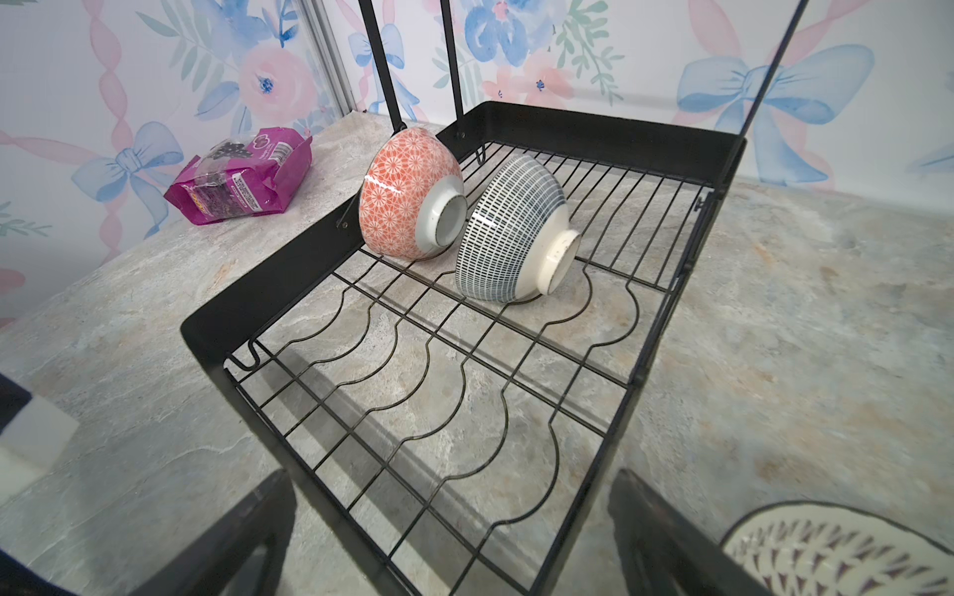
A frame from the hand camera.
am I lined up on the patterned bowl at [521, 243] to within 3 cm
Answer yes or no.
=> no
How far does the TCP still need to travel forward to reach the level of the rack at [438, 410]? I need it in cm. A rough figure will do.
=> 13 cm
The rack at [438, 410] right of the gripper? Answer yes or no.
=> no
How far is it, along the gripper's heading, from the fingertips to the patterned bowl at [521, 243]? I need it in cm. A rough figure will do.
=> 16 cm
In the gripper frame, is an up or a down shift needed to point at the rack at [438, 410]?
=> down
